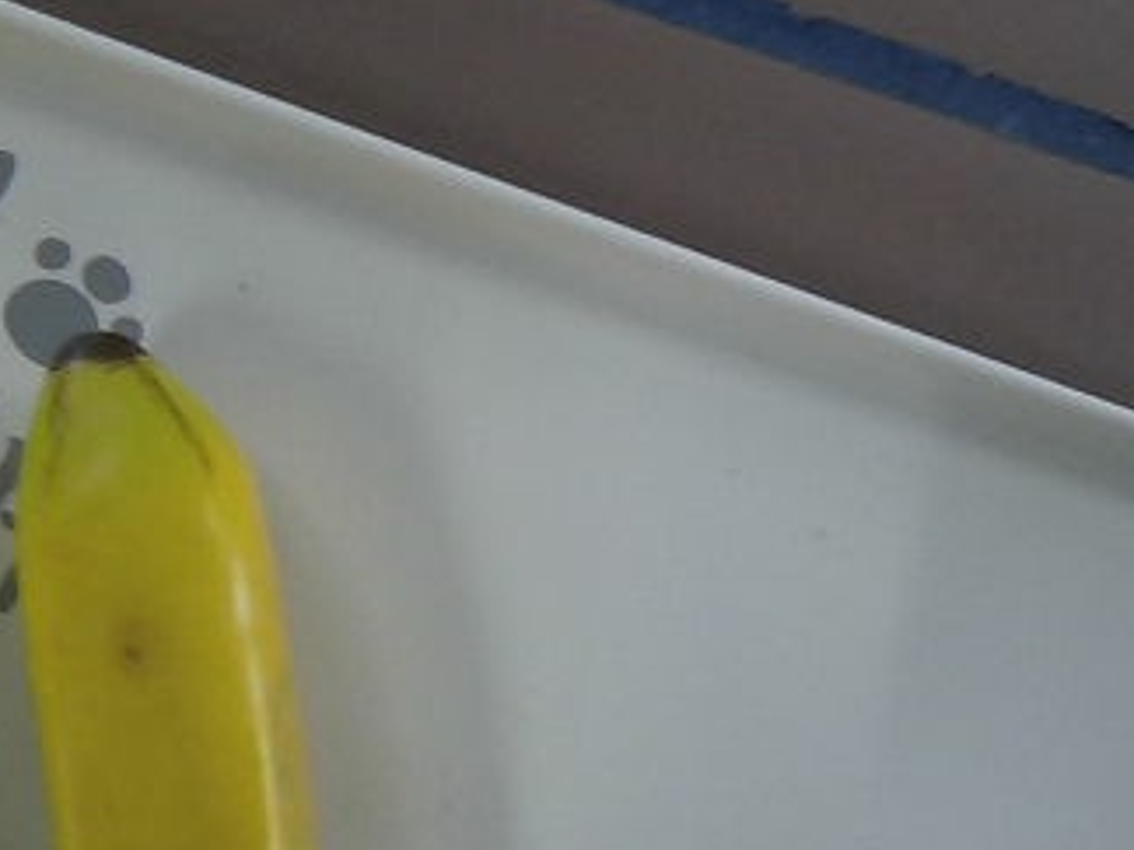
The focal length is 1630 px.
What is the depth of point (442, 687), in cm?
25.2
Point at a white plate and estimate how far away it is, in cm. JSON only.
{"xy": [862, 736], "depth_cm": 26.5}
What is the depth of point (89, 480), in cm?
21.4
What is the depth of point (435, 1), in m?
0.26
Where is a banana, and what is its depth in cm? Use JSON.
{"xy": [176, 771], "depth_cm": 21.2}
